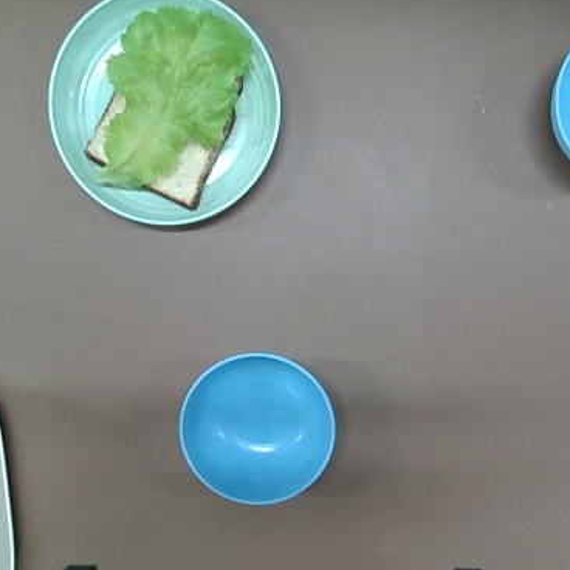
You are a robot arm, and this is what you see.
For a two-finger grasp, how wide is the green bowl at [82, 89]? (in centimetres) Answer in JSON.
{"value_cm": 19.9}
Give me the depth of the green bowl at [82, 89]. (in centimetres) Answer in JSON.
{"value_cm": 52.0}
